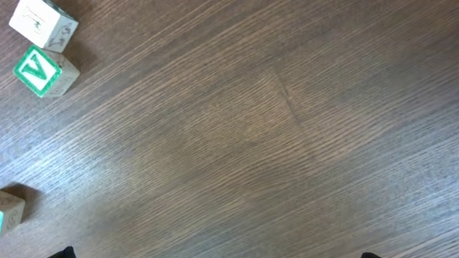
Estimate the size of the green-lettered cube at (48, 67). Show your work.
Real size ~ 3.7 cm
Edges: (32, 89), (60, 53)
Size in the image = sqrt((60 - 32)**2 + (89 - 53)**2) = 46 px
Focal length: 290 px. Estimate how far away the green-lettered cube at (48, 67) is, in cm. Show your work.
Depth = focal length * real size / size in the image = 290 * 3.7 / 46 = 23.3 cm
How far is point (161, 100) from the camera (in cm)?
25.5
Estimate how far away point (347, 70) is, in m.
0.24
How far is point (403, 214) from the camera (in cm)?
27.3
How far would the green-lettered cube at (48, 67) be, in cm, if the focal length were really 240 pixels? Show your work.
Depth = focal length * real size / size in the image = 240 * 3.7 / 46 = 19.3 cm
